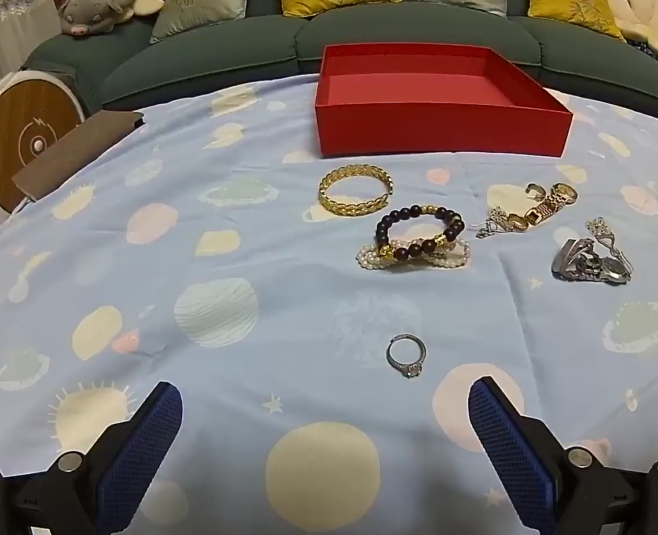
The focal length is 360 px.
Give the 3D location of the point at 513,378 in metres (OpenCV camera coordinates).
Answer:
(0.094, 0.055, 0.159)

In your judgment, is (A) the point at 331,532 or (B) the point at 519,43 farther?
(B) the point at 519,43

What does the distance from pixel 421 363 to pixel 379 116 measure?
0.203 metres

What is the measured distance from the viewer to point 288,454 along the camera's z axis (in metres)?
0.147

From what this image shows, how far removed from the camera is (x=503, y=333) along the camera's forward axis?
177 mm

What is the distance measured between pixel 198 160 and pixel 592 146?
42.3 centimetres

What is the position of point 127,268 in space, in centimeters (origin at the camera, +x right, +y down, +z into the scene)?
(-15.3, -0.1, 24.3)

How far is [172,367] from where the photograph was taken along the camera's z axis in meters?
0.182

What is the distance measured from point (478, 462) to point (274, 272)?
0.157 m

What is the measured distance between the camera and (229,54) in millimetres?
881

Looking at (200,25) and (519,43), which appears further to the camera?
(200,25)

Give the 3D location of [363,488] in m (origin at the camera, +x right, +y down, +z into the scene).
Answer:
(0.015, 0.095, 0.133)

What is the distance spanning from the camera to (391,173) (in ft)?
0.935

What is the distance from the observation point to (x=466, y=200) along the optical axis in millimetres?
254

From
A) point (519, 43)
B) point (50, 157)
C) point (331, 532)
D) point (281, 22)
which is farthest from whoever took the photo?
point (281, 22)

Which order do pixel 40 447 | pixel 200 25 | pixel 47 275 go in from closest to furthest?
pixel 40 447 → pixel 47 275 → pixel 200 25

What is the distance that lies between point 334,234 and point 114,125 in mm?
433

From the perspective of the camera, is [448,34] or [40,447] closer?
[40,447]

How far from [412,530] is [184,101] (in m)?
0.568

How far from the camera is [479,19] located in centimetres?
82.5

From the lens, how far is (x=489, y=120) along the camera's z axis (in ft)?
0.885

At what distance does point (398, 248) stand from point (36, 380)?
26.3 centimetres

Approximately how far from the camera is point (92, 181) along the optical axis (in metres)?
0.354
